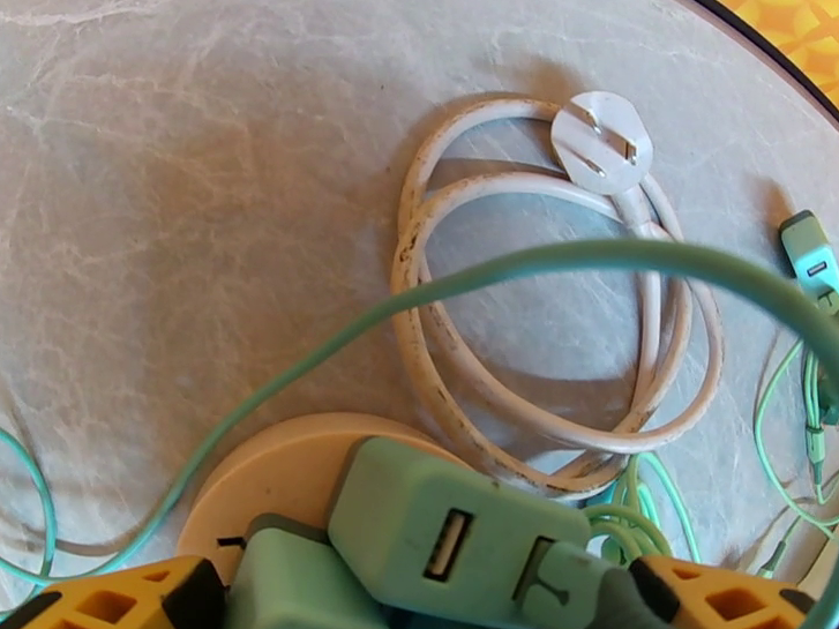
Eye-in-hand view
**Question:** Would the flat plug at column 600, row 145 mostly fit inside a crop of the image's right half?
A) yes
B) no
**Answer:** A)

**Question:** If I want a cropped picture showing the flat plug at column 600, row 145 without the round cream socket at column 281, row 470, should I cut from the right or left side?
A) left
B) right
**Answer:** A)

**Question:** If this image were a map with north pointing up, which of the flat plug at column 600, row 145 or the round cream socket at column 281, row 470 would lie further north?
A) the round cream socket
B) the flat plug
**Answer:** B)

